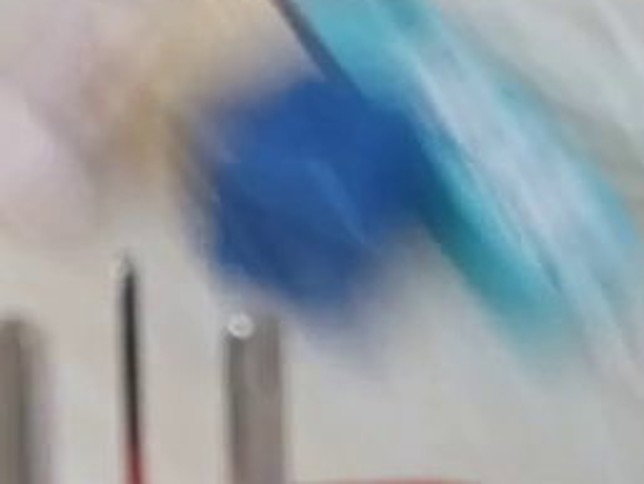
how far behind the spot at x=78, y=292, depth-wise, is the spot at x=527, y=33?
9.5 cm
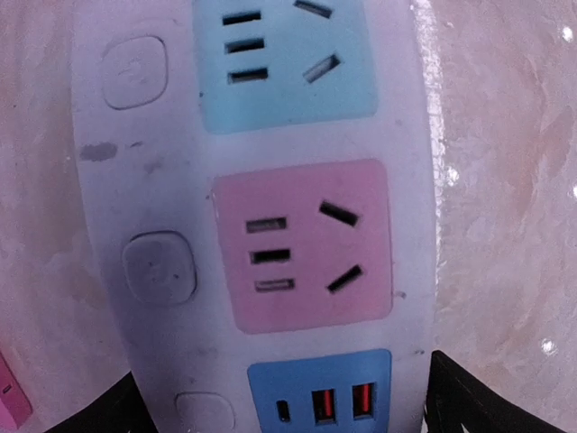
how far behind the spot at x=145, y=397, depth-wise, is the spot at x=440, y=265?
3.0 cm
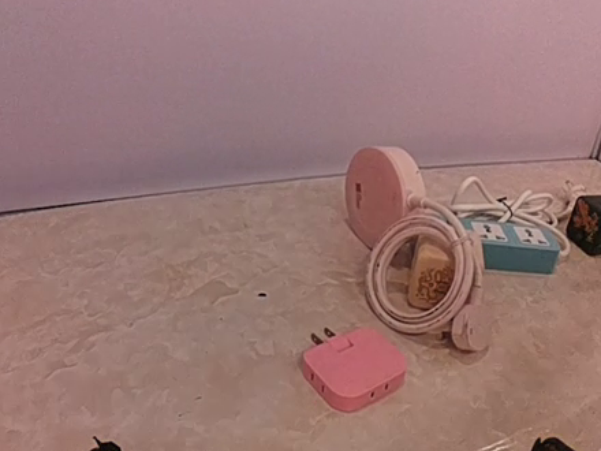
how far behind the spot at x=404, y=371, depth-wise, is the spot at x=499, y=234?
14.6 cm
